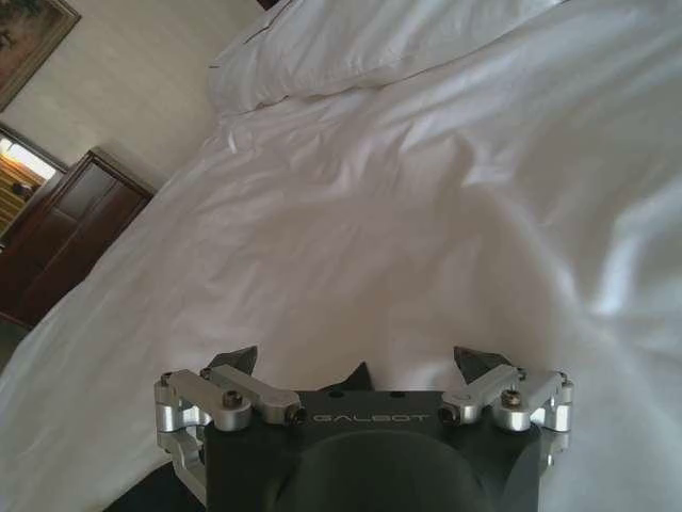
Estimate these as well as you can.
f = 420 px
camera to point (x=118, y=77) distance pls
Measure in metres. 2.787 metres
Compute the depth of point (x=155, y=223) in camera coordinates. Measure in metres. 1.005 metres
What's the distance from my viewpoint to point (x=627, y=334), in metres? 0.163 metres
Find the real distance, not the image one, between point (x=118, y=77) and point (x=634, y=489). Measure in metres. 3.337 metres
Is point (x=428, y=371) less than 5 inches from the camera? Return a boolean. false
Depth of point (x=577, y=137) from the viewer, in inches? 9.6 inches
